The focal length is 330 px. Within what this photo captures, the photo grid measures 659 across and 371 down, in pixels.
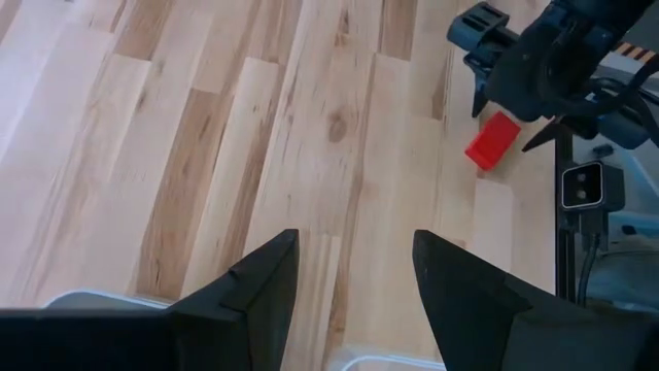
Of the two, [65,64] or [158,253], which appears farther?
[65,64]

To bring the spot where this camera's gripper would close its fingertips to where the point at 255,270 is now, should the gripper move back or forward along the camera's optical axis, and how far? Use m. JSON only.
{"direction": "back", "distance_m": 0.035}

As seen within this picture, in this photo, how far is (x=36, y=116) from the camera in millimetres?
306

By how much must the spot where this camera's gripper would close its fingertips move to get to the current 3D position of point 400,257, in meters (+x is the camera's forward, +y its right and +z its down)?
(0.217, 0.057, 0.048)

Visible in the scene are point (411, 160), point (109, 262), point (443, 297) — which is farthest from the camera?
point (411, 160)

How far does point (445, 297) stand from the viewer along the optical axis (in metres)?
0.085

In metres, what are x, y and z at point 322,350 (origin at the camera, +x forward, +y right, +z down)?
(0.297, -0.008, 0.145)

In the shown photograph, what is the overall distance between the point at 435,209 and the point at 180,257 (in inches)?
9.81

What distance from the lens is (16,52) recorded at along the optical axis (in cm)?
31.7

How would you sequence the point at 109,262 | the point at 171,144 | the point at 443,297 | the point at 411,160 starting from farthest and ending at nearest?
the point at 411,160
the point at 171,144
the point at 109,262
the point at 443,297

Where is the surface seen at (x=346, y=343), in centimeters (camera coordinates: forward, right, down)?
(30.1, 1.3, 14.0)

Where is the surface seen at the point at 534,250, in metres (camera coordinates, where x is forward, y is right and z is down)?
(0.350, 0.215, 0.066)

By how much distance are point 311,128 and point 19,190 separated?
0.876ft

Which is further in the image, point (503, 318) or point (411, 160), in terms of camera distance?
point (411, 160)

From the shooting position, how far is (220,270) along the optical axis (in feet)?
0.983

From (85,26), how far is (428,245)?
0.408m

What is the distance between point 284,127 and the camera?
34.0 centimetres

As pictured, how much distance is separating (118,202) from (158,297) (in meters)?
0.093

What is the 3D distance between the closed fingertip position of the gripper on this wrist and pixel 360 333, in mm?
227

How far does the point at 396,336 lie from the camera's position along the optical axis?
30.9cm

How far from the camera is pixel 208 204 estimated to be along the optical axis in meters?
0.311

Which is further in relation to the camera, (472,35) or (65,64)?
(65,64)

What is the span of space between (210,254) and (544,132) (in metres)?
0.338

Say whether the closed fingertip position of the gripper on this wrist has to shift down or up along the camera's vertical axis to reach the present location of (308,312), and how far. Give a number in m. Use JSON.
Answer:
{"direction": "down", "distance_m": 0.094}

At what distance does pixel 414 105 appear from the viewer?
0.369 m

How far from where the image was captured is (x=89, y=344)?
0.035 meters

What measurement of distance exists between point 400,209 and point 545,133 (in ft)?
0.525
